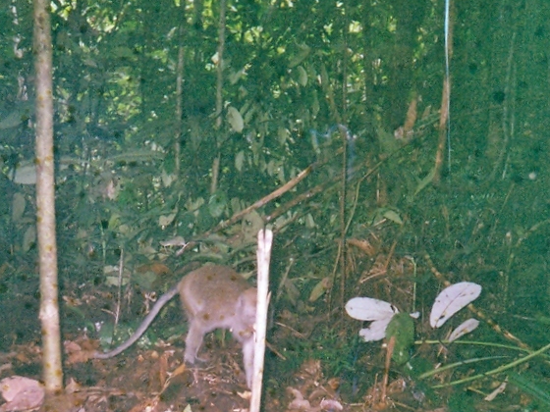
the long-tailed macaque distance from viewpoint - 2.5 meters
